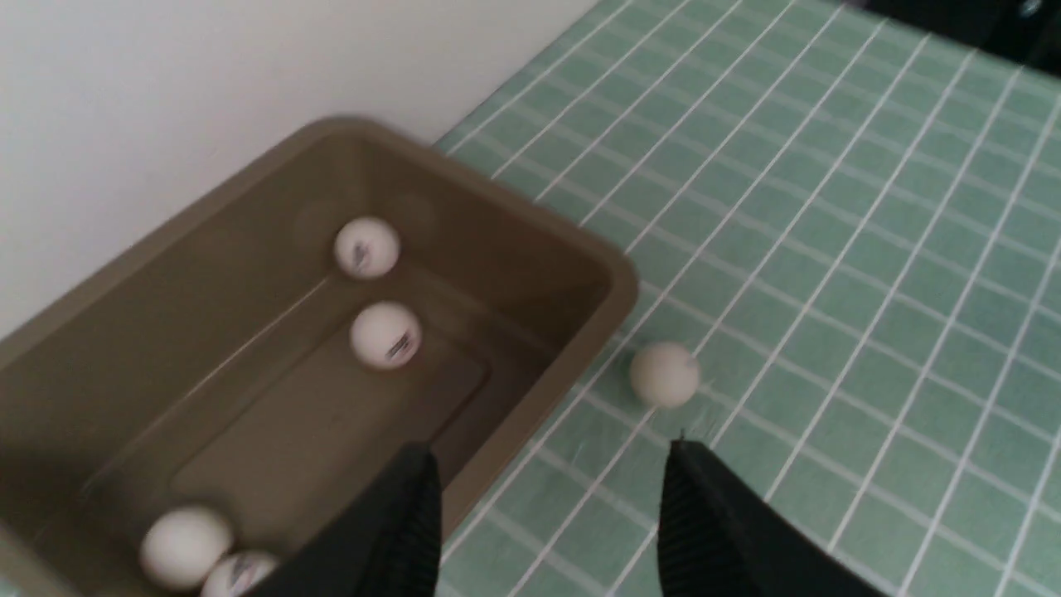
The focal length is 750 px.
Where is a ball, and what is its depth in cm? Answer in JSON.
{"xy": [663, 374], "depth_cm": 43.1}
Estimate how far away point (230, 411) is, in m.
0.44
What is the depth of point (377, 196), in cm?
47.8
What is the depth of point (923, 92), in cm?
67.9
